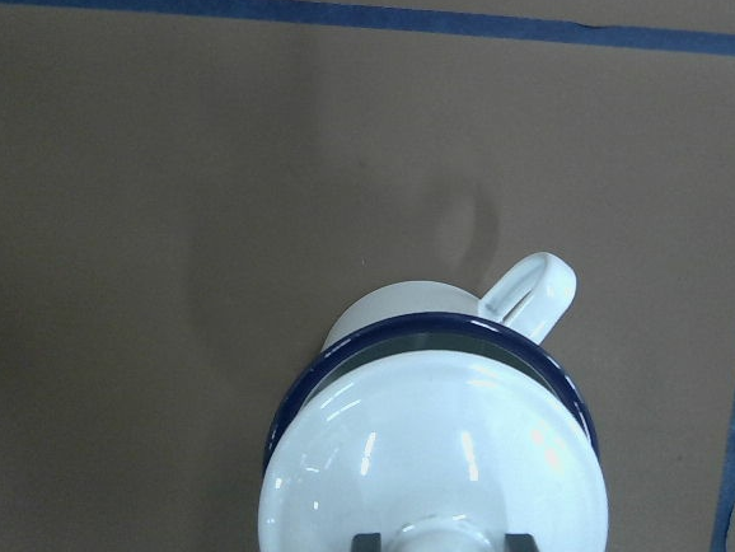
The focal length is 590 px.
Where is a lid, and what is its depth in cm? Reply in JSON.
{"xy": [434, 452], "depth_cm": 15.5}
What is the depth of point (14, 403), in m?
0.285
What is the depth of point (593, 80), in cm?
27.3
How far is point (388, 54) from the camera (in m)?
0.269
